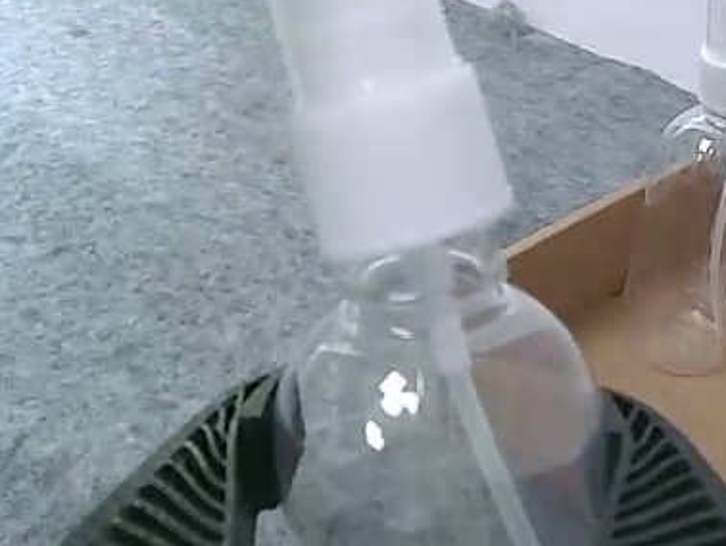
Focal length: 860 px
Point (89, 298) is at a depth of 32.5 cm.
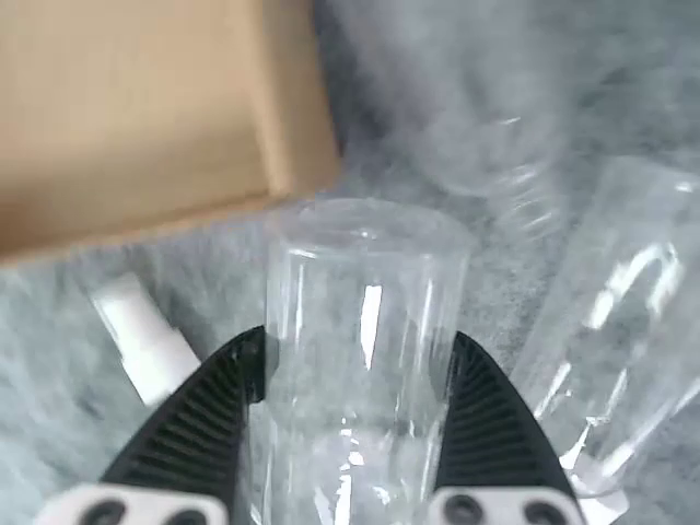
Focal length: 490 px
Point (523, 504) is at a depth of 7.6 cm.
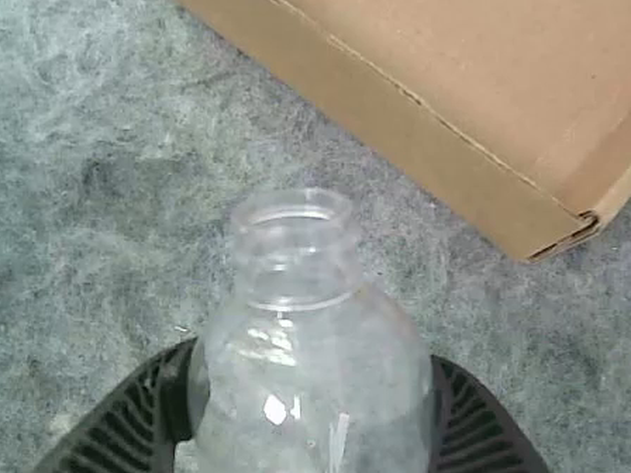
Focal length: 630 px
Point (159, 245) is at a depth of 20.8 cm.
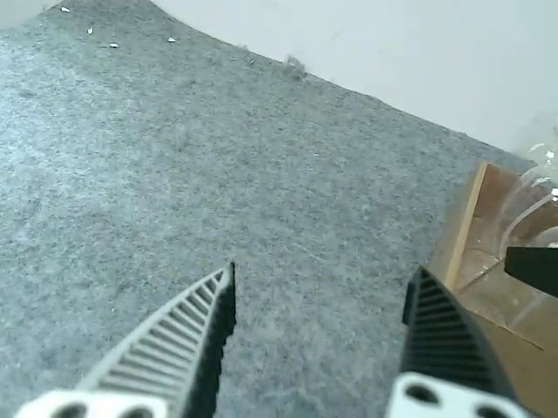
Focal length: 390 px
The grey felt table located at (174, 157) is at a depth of 36.4 cm.
